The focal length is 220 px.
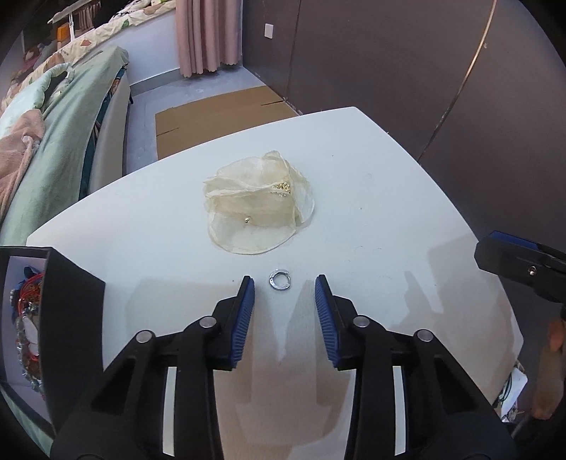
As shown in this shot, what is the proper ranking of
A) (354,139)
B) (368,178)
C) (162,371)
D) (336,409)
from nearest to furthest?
(162,371) → (336,409) → (368,178) → (354,139)

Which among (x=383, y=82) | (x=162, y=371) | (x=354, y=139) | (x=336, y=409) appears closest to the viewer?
(x=162, y=371)

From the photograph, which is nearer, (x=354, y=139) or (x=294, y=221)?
(x=294, y=221)

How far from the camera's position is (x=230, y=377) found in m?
0.100

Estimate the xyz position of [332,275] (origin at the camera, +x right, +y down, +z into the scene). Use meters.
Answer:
(0.032, 0.031, 0.136)

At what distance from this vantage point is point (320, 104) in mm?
807

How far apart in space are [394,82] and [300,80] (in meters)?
0.513

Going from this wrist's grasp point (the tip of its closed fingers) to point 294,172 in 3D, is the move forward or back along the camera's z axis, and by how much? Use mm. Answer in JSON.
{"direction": "forward", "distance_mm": 26}

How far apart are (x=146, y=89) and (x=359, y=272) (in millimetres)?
1727

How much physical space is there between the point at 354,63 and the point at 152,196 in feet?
2.423

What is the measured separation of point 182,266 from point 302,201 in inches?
3.78

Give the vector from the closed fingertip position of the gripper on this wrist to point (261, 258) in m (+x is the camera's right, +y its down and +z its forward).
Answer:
(-0.014, -0.015, 0.008)

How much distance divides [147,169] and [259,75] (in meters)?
1.351

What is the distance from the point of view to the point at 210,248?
0.456 feet

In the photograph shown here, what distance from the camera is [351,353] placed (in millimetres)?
66

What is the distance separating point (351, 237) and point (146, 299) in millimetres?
147

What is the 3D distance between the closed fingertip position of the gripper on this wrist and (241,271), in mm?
27

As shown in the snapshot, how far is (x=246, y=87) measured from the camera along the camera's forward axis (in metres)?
1.106

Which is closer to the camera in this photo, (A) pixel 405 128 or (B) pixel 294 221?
(B) pixel 294 221

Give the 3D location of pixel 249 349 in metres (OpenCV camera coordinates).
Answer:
(-0.019, 0.070, 0.110)

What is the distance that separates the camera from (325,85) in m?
0.720

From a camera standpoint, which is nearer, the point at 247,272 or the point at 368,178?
the point at 247,272

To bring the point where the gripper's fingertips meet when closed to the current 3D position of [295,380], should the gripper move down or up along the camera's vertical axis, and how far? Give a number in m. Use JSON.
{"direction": "down", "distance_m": 0.053}

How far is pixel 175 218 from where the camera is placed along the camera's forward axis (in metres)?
0.147

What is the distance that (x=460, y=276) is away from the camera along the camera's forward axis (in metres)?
0.139

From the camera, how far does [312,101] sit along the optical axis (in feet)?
2.762

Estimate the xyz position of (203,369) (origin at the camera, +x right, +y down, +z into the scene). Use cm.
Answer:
(-2.5, 4.5, 5.4)
